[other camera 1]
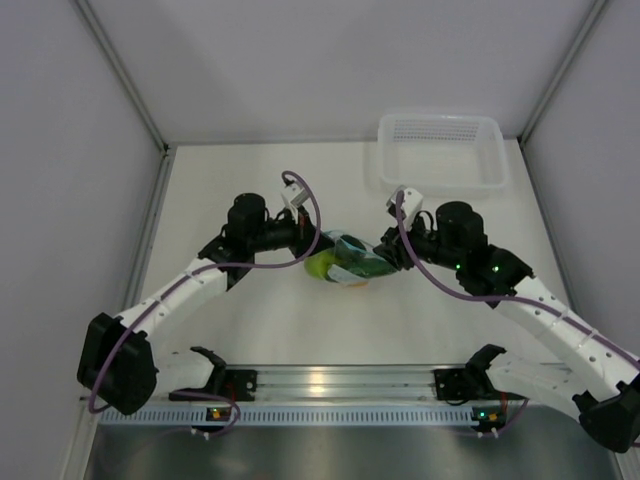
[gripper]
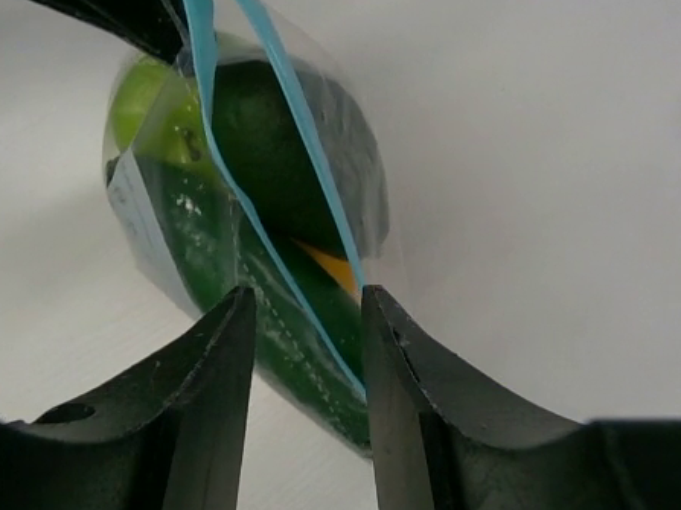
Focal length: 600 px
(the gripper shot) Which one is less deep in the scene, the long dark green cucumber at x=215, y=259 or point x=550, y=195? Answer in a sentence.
I'd say the long dark green cucumber at x=215, y=259.
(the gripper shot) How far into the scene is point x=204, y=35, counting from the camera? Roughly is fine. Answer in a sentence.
Point x=204, y=35 sits about 0.17 metres away.
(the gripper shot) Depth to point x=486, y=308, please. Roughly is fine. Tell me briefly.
0.38 metres from the camera.
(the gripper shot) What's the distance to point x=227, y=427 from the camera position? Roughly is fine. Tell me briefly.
Approximately 0.11 metres.
